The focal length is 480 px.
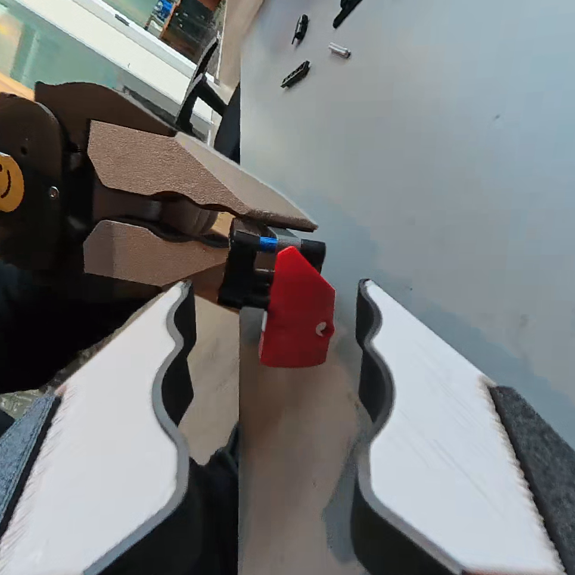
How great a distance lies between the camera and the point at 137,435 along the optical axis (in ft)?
0.261

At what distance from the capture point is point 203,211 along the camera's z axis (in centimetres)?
22.9

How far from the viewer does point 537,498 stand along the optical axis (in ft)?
0.231

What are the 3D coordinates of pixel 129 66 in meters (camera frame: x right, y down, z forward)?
(-1.461, -1.996, 4.614)

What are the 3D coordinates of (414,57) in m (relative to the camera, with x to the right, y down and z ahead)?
(0.064, -0.114, 0.258)

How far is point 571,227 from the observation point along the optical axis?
0.449ft

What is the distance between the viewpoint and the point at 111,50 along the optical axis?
4571 millimetres

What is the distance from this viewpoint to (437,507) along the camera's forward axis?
0.225ft

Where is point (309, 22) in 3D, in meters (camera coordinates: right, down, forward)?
(0.019, -0.233, 0.458)

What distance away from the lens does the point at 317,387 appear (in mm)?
203

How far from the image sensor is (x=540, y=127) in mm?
163

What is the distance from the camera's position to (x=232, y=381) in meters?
1.940
